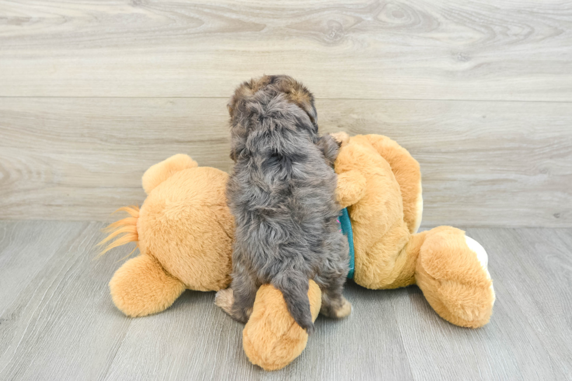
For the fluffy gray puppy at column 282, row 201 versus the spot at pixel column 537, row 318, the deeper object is the spot at pixel column 537, row 318.
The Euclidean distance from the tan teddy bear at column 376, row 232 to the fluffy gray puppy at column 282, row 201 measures 12.5 centimeters.
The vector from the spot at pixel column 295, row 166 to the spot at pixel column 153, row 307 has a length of 24.1 centimeters.
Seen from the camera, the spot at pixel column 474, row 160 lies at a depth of 72.3 centimeters.
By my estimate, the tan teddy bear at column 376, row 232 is 56.7 centimeters from the camera.
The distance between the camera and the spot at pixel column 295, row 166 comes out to 51.7 centimeters.
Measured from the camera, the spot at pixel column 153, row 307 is 58.5 centimeters away.
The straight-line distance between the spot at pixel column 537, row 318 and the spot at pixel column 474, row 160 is 23.7 centimeters.
